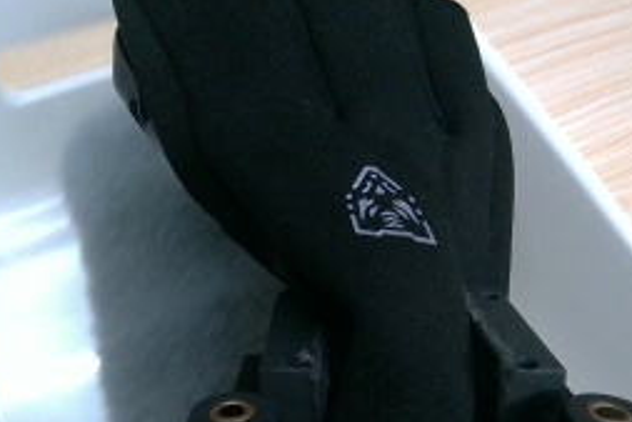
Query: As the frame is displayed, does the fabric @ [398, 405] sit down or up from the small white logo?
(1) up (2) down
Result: (2)
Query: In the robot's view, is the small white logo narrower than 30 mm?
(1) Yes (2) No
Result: (1)
